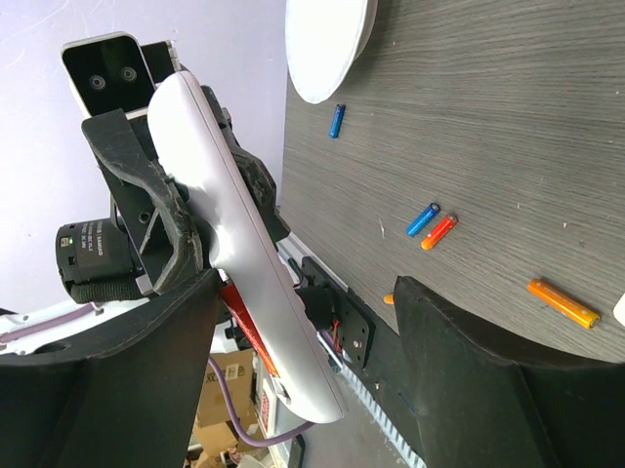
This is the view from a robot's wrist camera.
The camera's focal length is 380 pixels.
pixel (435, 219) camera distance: 338 millimeters
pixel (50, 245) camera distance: 629 millimeters
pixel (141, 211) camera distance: 192 millimeters
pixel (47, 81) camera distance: 546 millimeters
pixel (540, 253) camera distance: 251 millimeters
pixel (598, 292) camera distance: 221 millimeters
